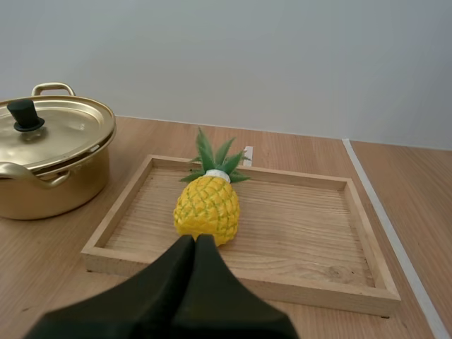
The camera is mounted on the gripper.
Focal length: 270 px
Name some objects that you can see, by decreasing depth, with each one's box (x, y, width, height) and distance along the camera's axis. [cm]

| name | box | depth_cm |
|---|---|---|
| wooden tray | [82, 155, 318, 161] | 27.6 |
| gold cooking pot | [0, 83, 116, 137] | 27.3 |
| yellow toy pineapple | [174, 129, 75, 117] | 22.7 |

